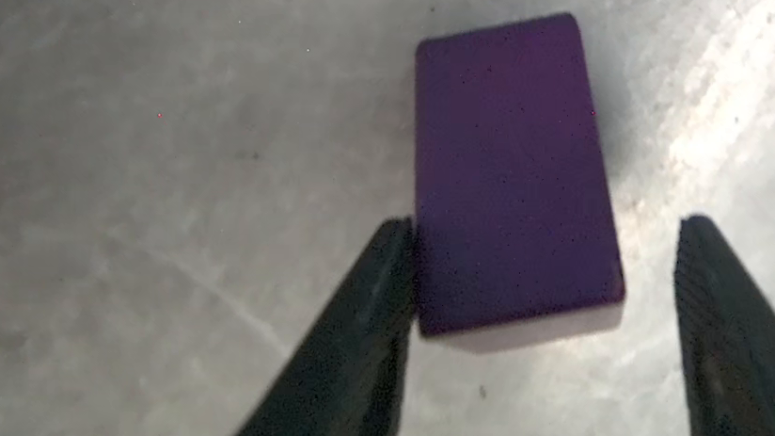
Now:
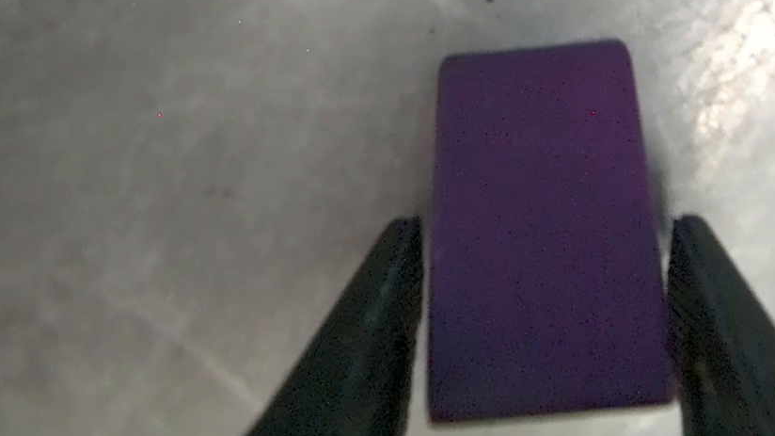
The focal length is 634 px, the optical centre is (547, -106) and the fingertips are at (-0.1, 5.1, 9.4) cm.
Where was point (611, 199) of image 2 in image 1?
[569, 151]
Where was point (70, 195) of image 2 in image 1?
[119, 160]
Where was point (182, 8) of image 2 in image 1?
out of view
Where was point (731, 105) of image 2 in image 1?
[691, 70]
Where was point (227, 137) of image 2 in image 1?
[256, 106]
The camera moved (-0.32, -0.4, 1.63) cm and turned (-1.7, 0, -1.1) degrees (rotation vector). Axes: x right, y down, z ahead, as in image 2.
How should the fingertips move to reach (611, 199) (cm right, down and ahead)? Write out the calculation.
Match in image 1: (569, 151)
Lens distortion: small
Corrected for the turn = (569, 151) rotated by (1.7, 0, 1.1) degrees = (564, 130)
Parallax in y = 130 − 199 = -69 px
Pixels from centre = 130 − (-106) = 236 px
Depth = (focal length × move down − pixels from centre × move ahead) ÷ parallax = (634 × (-0.4) − 236 × 1.63) ÷ (-69) = (-253.6 − 384.68) ÷ (-69) = -638.28 ÷ (-69) = 9.3 cm
Right of the camera ≈ 0.9 cm
Down from the camera ≈ 4.2 cm
From the fingertips = (right, down, depth) − fingertips = (0.9, 4.2, 9.3) − (-0.1, 5.1, 9.4) = (1.0, -0.9, -0.1) cm
Between the fingers? yes
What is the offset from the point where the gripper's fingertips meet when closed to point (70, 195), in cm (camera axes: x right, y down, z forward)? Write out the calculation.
Match in image 1: (119, 160)
Lens distortion: small
Corrected for the turn = (119, 160) rotated by (1.7, 0, 1.1) degrees = (119, 130)
Parallax in y = 130 − 195 = -65 px
Pixels from centre = 130 − (-106) = 236 px
Depth = (focal length × move down − pixels from centre × move ahead) ÷ parallax = (634 × (-0.4) − 236 × 1.63) ÷ (-65) = (-253.6 − 384.68) ÷ (-65) = -638.28 ÷ (-65) = 9.8 cm
Right of the camera ≈ -7.4 cm
Down from the camera ≈ 4.4 cm
From the fingertips = (right, down, depth) − fingertips = (-7.4, 4.4, 9.8) − (-0.1, 5.1, 9.4) = (-7.3, -0.7, 0.4) cm
Between the fingers? no
